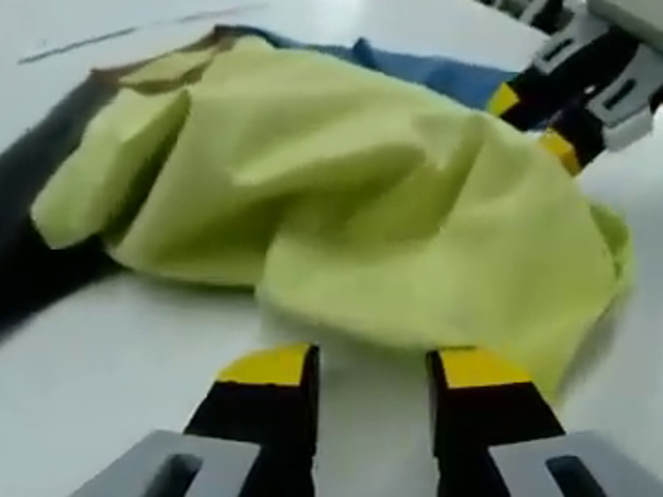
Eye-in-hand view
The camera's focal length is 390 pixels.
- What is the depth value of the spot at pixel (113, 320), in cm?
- 14.0 cm.
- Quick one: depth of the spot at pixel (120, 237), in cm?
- 14.4 cm.
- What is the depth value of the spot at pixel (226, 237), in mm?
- 146 mm.
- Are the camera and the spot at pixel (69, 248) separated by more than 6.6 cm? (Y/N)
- Y.
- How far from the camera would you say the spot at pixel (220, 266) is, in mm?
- 150 mm.
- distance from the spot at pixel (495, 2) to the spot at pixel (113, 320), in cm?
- 302.7 cm.
